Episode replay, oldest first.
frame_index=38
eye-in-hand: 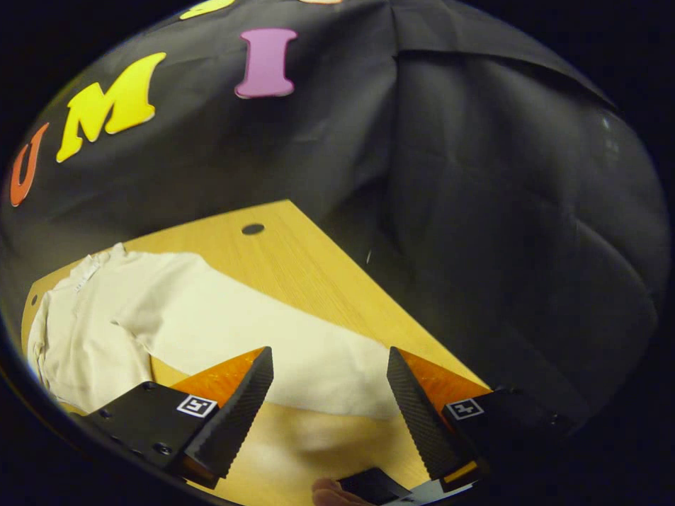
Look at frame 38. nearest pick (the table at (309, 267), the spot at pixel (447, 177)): The table at (309, 267)
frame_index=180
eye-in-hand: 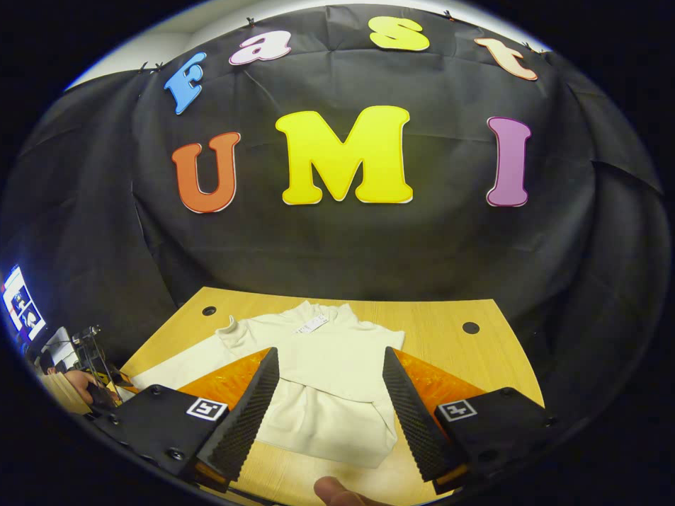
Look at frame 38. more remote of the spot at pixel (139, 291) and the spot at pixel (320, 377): The spot at pixel (139, 291)
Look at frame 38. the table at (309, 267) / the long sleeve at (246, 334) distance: 17.3 centimetres
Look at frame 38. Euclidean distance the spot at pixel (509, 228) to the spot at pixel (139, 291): 79.7 centimetres
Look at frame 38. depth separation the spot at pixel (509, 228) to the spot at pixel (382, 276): 52.1 centimetres
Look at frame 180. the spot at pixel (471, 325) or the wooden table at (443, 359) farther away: The spot at pixel (471, 325)
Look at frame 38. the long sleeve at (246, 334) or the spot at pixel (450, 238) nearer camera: The long sleeve at (246, 334)
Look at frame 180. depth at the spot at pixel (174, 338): 56.3 centimetres
